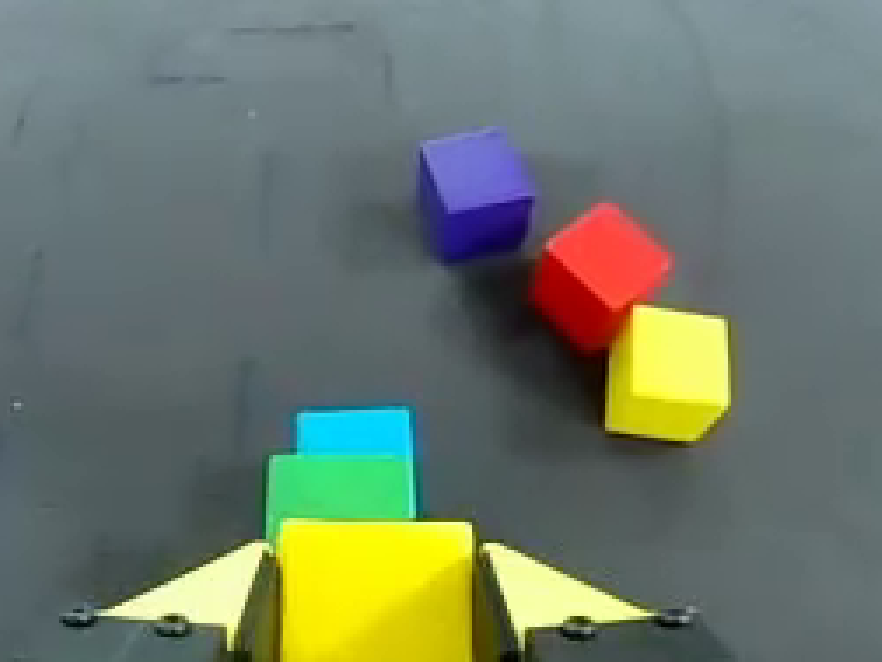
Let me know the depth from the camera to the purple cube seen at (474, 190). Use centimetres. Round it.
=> 23 cm
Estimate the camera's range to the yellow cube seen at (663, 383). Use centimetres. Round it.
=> 19 cm
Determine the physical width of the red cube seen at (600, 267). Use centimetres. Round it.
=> 4 cm
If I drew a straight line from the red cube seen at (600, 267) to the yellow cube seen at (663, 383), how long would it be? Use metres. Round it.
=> 0.04 m
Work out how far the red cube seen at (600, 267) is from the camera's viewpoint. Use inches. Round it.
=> 8 in
